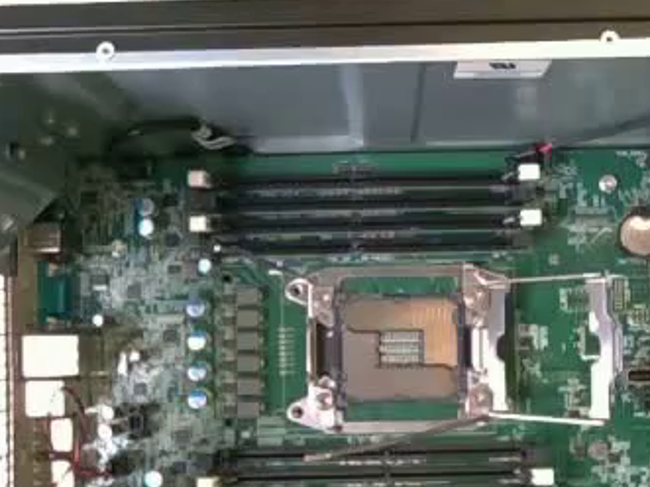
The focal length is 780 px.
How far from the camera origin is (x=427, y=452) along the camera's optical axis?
345mm

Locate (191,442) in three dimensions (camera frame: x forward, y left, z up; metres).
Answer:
(0.357, 0.061, -0.092)

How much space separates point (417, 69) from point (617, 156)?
146mm

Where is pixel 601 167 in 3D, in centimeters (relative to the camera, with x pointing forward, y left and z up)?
(35.3, -12.9, 3.5)

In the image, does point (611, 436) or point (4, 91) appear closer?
point (4, 91)

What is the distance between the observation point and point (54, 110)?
0.960 ft

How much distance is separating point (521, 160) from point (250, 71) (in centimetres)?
14.4

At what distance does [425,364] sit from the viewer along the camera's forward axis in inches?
13.76

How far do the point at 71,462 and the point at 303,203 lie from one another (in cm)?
15.6

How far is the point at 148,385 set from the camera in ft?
1.187

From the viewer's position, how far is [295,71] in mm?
256

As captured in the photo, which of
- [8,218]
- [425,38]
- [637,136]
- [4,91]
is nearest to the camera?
[425,38]

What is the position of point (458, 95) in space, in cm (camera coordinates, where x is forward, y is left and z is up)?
(28.3, -4.9, 5.4)

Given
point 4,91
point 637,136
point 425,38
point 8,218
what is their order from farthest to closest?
point 637,136, point 8,218, point 4,91, point 425,38

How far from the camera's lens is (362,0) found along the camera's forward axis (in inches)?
8.43

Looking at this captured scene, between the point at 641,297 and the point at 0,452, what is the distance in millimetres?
286

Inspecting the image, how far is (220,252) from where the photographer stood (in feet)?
1.189

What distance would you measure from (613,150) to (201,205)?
0.626ft

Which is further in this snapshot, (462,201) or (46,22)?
(462,201)

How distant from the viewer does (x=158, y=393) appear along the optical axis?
14.22 inches

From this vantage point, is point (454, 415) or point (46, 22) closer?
point (46, 22)

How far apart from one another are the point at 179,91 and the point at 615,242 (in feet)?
0.667

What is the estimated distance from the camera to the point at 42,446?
0.347m
